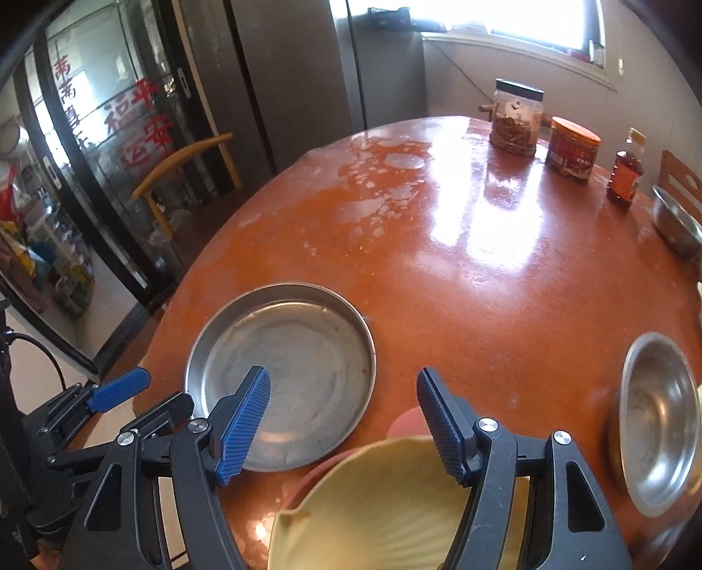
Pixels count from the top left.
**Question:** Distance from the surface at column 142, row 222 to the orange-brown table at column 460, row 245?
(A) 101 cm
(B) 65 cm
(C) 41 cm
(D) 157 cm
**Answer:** D

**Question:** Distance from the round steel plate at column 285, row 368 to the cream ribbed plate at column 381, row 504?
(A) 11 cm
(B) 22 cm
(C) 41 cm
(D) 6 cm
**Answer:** A

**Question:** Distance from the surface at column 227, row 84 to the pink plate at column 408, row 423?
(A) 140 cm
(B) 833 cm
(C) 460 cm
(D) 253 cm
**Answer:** A

